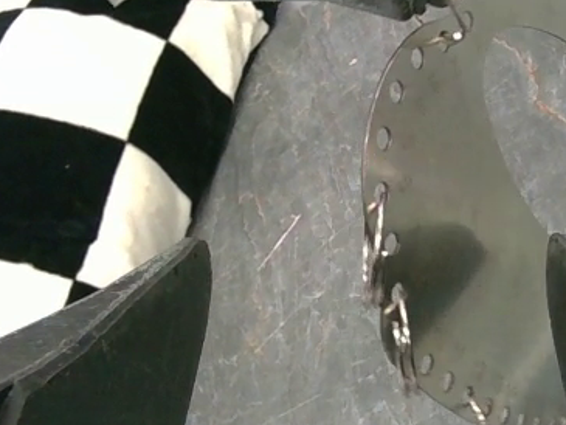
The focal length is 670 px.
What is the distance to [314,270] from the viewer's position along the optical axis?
2.097 ft

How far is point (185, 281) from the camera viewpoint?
0.136 m

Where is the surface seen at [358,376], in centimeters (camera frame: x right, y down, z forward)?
(6.4, 13.2, 54.9)

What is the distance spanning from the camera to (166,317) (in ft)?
0.410

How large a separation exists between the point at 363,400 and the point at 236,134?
0.407 m

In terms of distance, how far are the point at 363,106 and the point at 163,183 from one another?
22.5cm

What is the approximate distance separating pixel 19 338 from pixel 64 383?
0.051 feet

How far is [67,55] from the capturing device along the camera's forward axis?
72.7 centimetres

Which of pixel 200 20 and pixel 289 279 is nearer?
pixel 289 279

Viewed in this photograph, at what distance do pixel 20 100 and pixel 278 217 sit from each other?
276 millimetres

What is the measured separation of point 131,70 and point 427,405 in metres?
0.468

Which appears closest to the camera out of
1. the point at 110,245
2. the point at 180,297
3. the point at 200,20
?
the point at 180,297

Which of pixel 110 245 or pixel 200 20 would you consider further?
pixel 200 20

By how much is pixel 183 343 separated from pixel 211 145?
0.684 m

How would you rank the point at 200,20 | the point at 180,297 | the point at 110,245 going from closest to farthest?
the point at 180,297 → the point at 110,245 → the point at 200,20

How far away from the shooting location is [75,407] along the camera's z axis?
3.57 inches

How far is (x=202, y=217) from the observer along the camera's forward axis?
2.595 feet

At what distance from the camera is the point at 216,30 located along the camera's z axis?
0.829 m

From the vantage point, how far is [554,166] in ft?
1.693

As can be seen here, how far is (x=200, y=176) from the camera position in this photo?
2.582ft

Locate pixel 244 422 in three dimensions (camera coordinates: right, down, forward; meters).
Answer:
(-0.030, 0.180, 0.602)

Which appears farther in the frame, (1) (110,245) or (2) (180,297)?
(1) (110,245)

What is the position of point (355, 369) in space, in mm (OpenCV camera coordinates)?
(62, 128, 554)
